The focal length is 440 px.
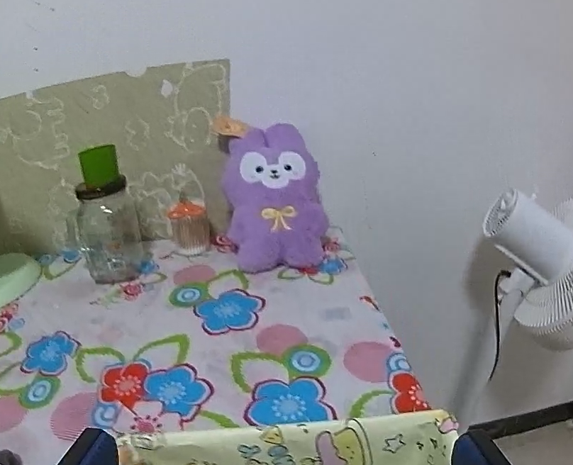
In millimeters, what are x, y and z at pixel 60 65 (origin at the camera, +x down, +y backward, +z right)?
(-273, -578, -340)

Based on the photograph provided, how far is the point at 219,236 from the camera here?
705mm

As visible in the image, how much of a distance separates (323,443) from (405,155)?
57.5cm

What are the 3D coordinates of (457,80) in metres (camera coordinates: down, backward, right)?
(-0.266, -0.667, 0.282)

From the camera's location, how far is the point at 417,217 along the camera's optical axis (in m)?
0.758

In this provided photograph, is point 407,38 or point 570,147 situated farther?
point 570,147

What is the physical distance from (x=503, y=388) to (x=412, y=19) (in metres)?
0.902

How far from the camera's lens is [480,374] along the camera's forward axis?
75.7 centimetres

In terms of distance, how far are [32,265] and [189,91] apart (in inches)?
14.27

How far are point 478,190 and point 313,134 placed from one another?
12.70 inches

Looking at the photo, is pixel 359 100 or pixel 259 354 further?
pixel 359 100

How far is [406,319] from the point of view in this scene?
842 mm

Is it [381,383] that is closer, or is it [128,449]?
[128,449]

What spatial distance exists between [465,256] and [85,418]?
2.344 feet

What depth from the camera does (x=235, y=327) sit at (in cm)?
47.3

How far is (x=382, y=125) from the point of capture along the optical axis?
2.249ft

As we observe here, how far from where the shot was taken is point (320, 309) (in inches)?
19.81

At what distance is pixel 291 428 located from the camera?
221 millimetres

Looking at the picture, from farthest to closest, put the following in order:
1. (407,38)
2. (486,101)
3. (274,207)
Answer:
(486,101), (407,38), (274,207)

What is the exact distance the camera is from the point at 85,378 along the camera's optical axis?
39.5cm

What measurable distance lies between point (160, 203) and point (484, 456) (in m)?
0.663

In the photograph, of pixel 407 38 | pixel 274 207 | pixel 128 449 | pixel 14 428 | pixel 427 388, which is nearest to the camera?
pixel 128 449

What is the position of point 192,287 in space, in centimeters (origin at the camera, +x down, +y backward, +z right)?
(7.0, -55.8, -12.2)
